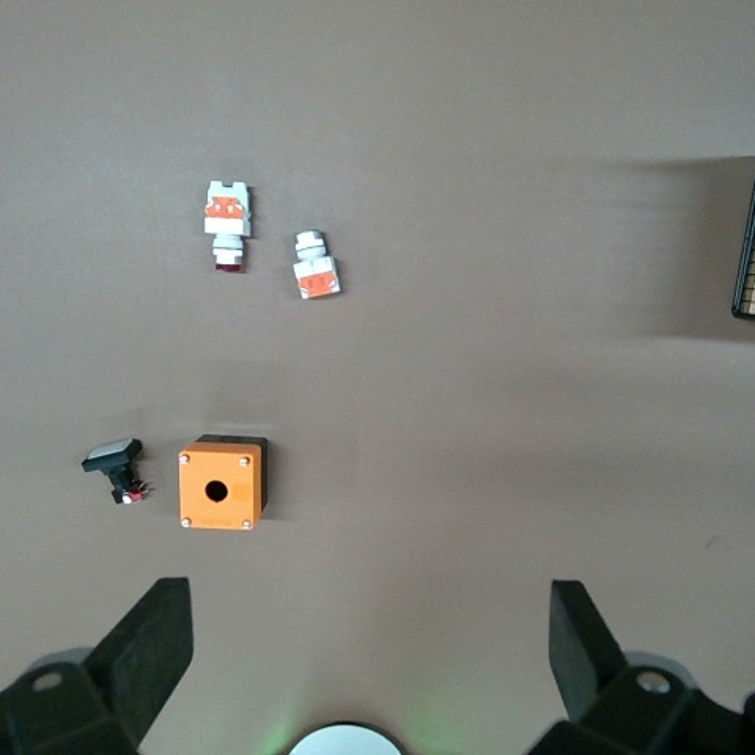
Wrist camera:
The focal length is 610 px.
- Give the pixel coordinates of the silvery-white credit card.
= silvery-white credit card not visible
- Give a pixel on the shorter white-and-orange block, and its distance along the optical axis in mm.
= (318, 268), 584 millimeters
